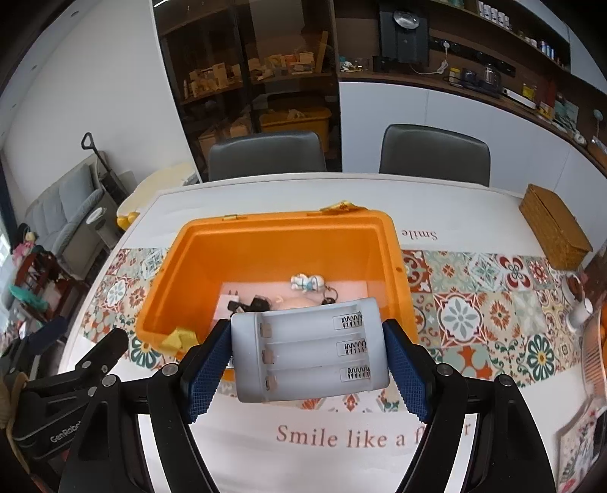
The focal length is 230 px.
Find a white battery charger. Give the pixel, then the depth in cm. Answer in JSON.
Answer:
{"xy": [309, 351], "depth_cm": 10.9}

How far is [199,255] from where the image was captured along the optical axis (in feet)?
1.09

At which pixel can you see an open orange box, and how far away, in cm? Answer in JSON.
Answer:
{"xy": [281, 235], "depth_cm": 31.4}

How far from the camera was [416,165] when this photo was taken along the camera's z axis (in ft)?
1.99

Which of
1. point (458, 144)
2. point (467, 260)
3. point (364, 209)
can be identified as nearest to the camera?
point (364, 209)

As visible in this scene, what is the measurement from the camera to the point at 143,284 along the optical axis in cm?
44.3

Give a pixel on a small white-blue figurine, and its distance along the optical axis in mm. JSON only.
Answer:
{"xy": [307, 283], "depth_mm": 360}

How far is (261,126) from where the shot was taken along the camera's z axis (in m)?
1.05

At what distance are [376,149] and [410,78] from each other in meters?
0.41

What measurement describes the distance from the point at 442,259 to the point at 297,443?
40.8 cm

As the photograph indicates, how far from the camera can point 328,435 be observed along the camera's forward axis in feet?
0.80

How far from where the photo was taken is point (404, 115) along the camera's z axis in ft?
2.70

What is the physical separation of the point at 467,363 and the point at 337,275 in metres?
0.26

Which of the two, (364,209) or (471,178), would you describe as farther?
(471,178)

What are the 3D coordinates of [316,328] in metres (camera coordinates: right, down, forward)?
(0.004, 0.034, 0.114)

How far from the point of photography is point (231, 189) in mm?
648

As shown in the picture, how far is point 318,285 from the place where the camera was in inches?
14.10

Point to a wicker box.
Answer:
(554,226)

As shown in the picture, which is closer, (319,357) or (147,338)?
(319,357)

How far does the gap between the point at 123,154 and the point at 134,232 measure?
1543 mm

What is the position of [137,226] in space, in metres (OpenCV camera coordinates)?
(-0.549, -0.114, 0.606)
